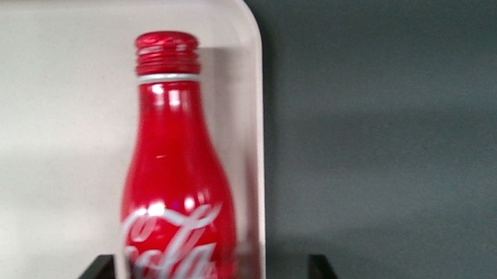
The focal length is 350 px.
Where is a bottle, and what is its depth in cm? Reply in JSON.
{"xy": [174, 199], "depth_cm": 13.8}
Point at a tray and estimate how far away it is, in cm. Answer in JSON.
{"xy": [29, 109], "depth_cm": 18.6}
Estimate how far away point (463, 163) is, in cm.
18.6
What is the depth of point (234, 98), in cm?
18.3
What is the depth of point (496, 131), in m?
0.18
